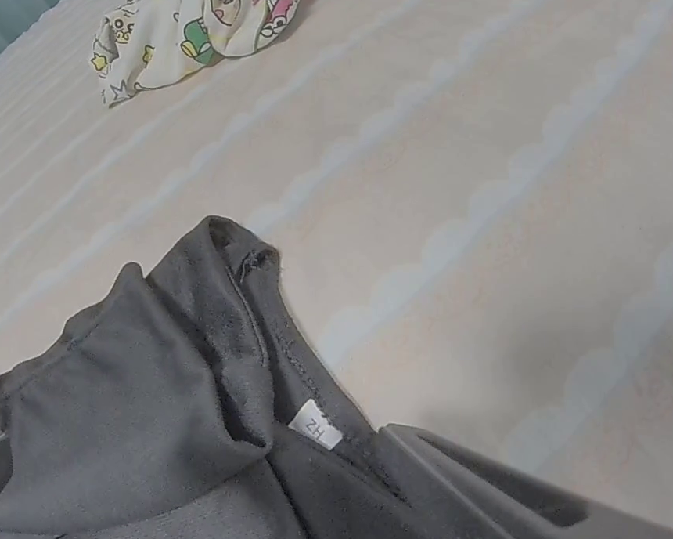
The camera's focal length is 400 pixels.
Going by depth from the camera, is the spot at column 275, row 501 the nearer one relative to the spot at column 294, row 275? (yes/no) yes
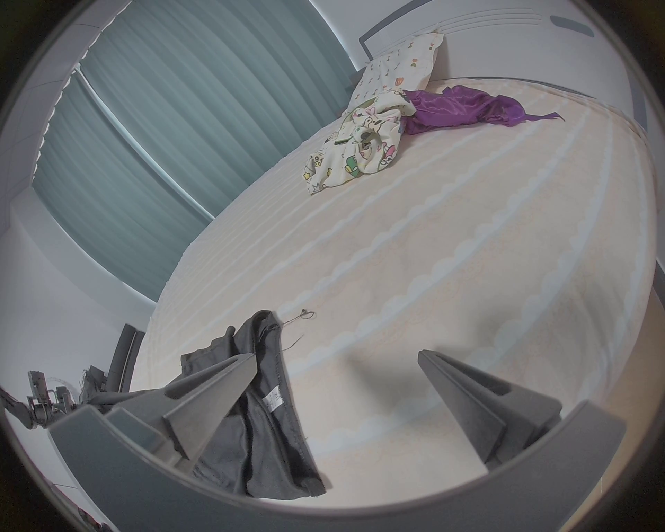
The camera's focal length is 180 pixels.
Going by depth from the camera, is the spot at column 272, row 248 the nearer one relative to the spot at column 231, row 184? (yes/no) yes
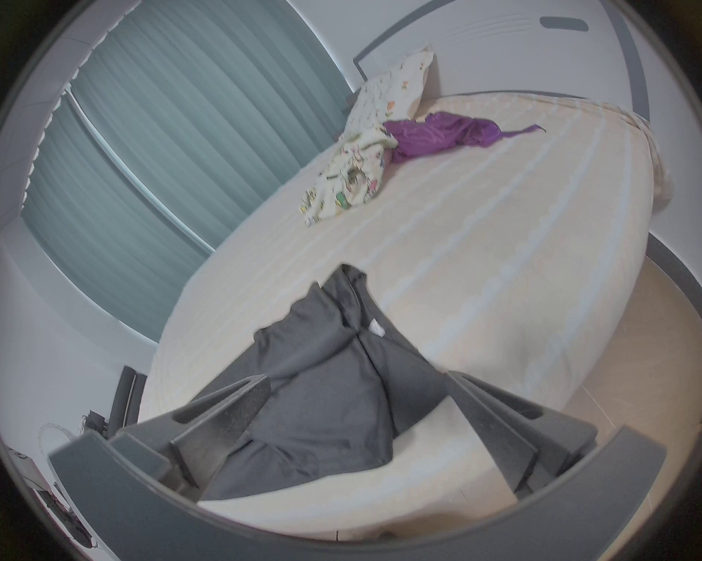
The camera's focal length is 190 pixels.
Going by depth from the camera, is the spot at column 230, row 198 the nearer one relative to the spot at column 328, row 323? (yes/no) no
